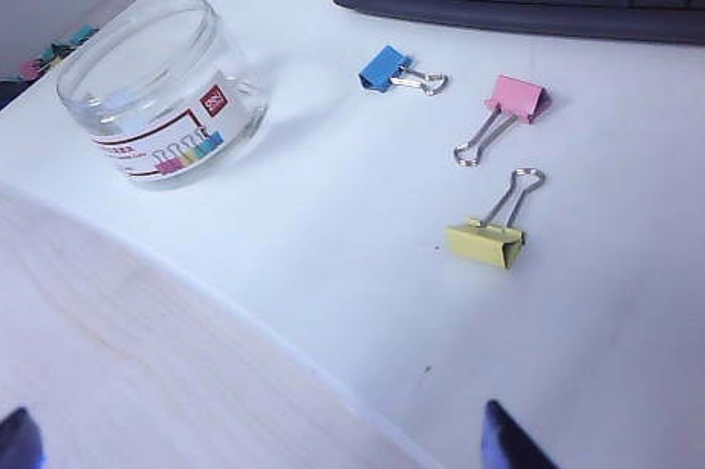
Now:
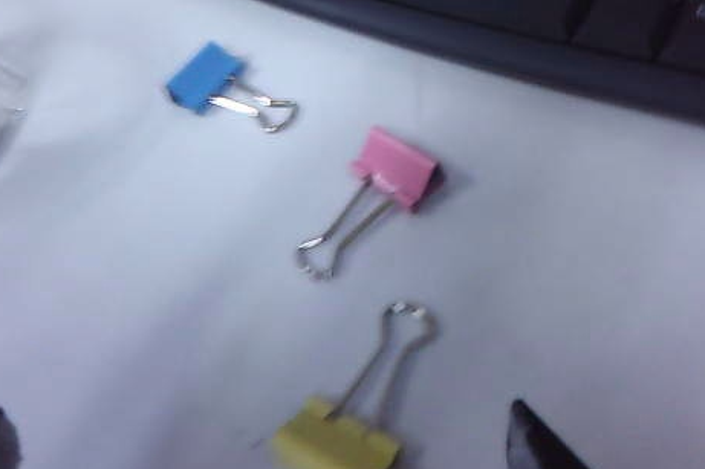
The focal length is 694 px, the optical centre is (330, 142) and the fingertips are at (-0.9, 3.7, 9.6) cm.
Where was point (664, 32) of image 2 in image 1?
out of view
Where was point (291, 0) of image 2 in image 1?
[440, 15]
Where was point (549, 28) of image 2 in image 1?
[617, 0]
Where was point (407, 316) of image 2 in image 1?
[525, 175]
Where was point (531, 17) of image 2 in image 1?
out of view
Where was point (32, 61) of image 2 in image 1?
[267, 79]
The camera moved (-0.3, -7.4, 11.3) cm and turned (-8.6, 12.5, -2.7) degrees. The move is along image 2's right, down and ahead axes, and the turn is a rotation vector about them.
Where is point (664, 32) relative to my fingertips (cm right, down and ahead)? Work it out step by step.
Match in image 1: out of view, so can't triangulate
Depth by eye ≈ 19.7 cm
Right of the camera = (x - centre x) · depth / focal length = (664 - 330) · 19.7 / 694 = 9.5 cm
Down from the camera = (y - centre y) · depth / focal length = (32 - 142) · 19.7 / 694 = -3.1 cm
From the fingertips = (right, down, depth) - fingertips = (9.5, -3.1, 19.7) - (-0.9, 3.7, 9.6) = (10.4, -6.8, 10.1) cm
Between the fingers? no
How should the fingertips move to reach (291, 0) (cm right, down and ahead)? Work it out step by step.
Match in image 1: (440, 15)
Lens distortion: small
Corrected for the turn = (440, 15) rotated by (8.6, -12.5, 2.7) degrees = (297, -93)
Parallax in y = -93 - 0 = -93 px
Pixels from centre = -93 - 142 = -235 px
Depth = (focal length · move down - pixels from centre · move ahead) / parallax = (694 · (-7.4) - (-235) · 11.3) / (-93) = (-5135.6 - (-2655.5)) / (-93) = -2480.1 / (-93) = 26.7 cm
Right of the camera = (x - centre x) · depth / focal length = (291 - 330) · 26.7 / 694 = -1.5 cm
Down from the camera = (y - centre y) · depth / focal length = (0 - 142) · 26.7 / 694 = -5.5 cm
From the fingertips = (right, down, depth) - fingertips = (-1.5, -5.5, 26.7) - (-0.9, 3.7, 9.6) = (-0.6, -9.2, 17.1) cm
Between the fingers? no
